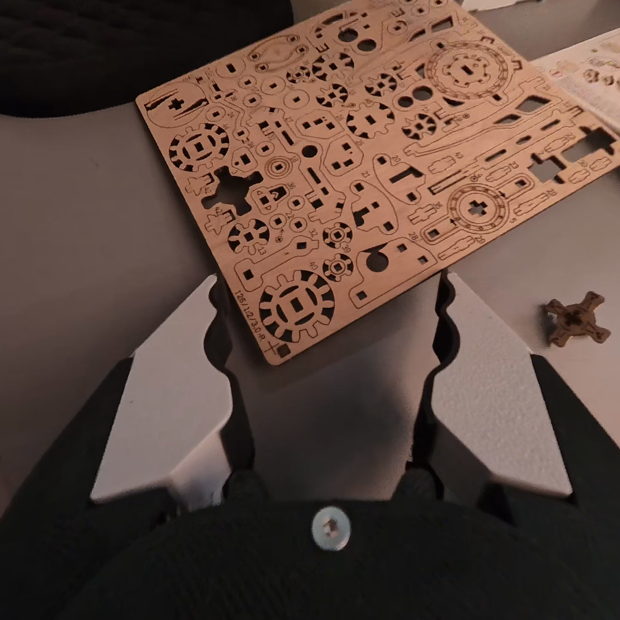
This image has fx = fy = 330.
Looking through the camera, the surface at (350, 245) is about 14.5 centimetres away.
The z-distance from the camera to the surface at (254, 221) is 15.4 centimetres.
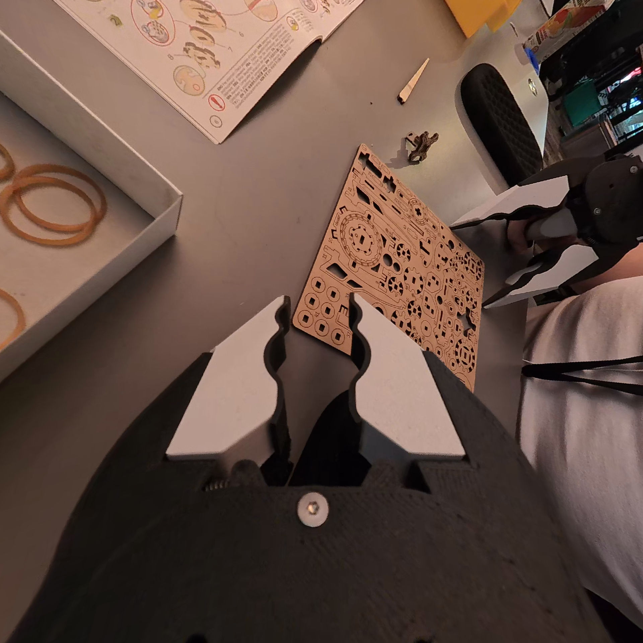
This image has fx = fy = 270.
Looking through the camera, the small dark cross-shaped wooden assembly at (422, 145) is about 24.2 centimetres away.
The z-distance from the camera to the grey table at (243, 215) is 15.2 centimetres.
